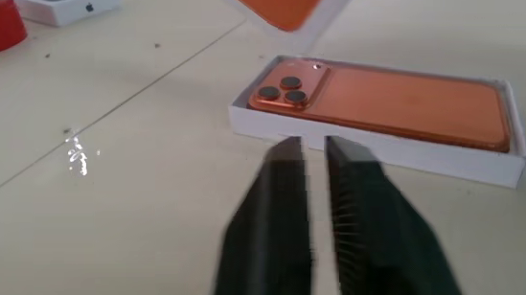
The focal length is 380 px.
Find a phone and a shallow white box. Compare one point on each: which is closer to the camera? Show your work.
Phone: at (417, 106), depth ≈ 24.2 cm
Shallow white box: at (498, 169), depth ≈ 20.2 cm
Depths: 20.2 < 24.2
Closer to the camera: shallow white box
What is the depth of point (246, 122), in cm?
25.5
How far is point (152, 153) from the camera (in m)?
0.242
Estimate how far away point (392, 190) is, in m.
0.072
